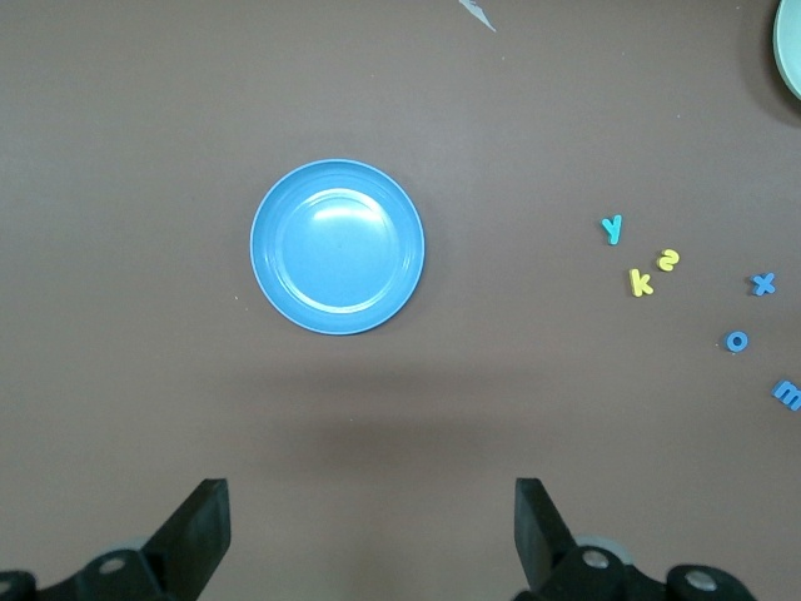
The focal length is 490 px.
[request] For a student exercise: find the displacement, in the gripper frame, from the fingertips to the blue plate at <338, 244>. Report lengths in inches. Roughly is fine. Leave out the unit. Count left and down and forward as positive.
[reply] [3, -4, 16]
